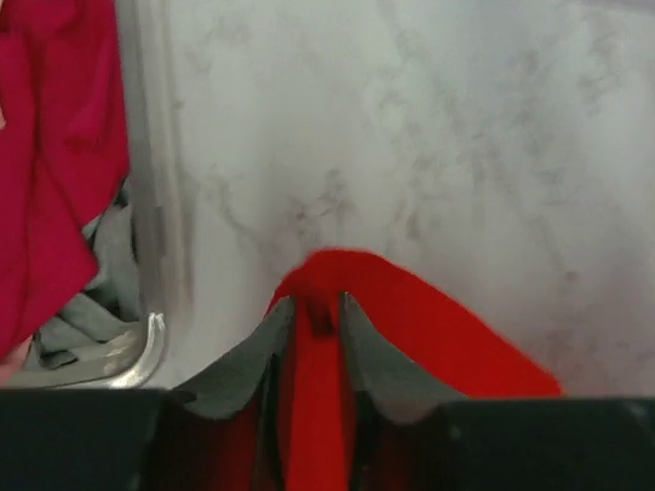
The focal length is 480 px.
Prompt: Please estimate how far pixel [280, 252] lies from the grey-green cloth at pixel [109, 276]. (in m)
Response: about 0.145 m

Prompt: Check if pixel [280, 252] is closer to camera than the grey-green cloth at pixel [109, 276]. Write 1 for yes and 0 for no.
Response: 0

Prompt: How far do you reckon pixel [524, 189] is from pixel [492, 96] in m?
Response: about 0.104 m

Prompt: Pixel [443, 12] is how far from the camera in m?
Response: about 0.493 m

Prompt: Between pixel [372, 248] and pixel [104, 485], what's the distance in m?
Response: about 0.417 m

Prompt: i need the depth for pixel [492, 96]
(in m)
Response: about 0.500 m

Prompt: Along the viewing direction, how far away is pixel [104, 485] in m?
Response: about 0.039 m

